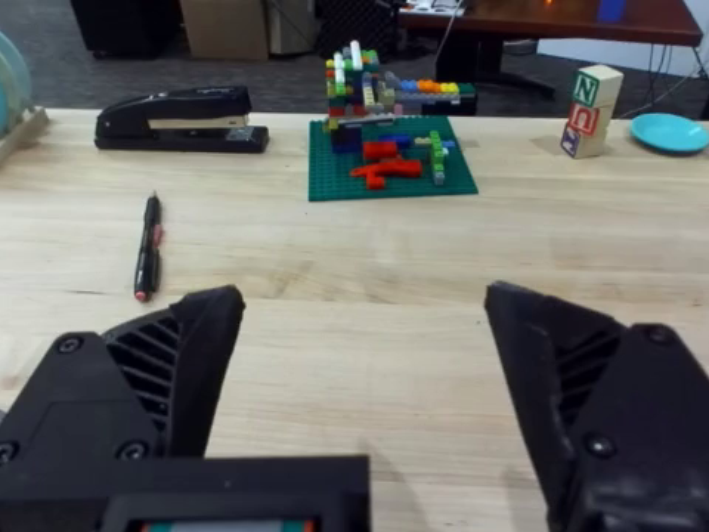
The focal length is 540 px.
I'd like the distance from the camera to the surface at (309, 170). 0.544 m.
the camera and the surface at (73, 62) more than 7 m apart? No.
Is the surface at (399, 194) more than 0.33 m from where the picture was taken? Yes.
